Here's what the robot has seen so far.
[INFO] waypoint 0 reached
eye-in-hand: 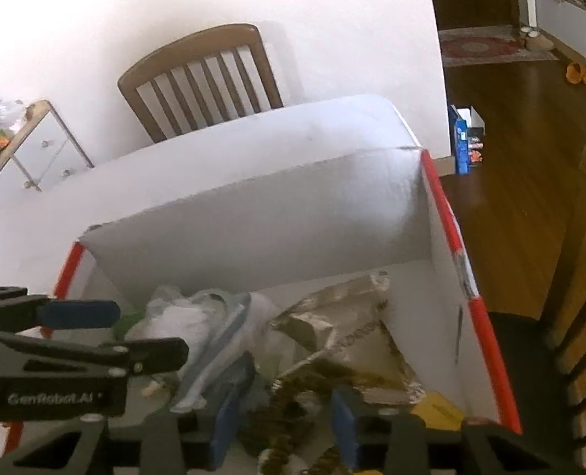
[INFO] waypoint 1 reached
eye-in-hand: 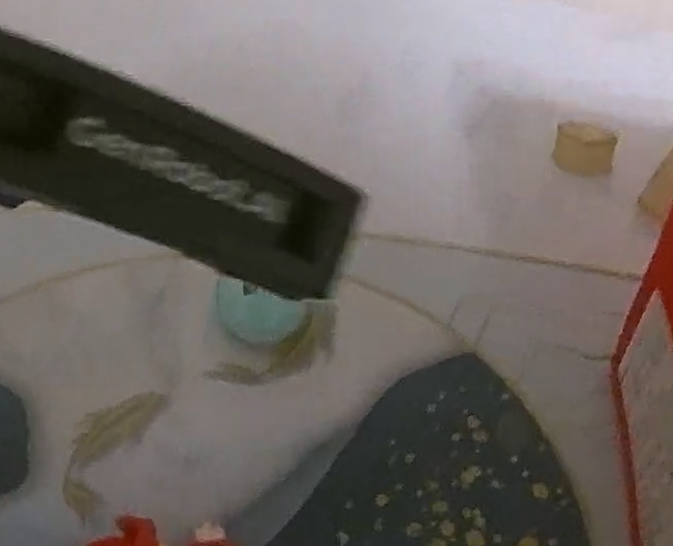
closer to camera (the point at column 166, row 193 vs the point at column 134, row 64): the point at column 166, row 193
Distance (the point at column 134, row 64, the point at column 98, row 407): 237 mm
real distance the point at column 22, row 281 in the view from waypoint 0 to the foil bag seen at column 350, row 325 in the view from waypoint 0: 508 mm
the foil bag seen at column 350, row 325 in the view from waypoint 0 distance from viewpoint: 251 mm
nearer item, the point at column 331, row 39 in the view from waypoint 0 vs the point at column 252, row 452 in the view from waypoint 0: the point at column 252, row 452 in the view from waypoint 0
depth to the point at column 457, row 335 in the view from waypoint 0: 231 mm
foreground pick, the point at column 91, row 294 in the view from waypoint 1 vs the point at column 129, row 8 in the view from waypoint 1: the point at column 91, row 294 in the view from waypoint 1
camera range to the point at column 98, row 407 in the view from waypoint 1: 235 mm
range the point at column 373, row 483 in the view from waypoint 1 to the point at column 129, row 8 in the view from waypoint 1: 361 mm
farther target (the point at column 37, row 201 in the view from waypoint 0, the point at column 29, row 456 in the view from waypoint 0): the point at column 37, row 201 in the view from waypoint 0
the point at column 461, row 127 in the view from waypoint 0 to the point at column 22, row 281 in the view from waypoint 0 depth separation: 868 mm
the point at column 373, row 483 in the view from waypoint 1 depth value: 223 mm
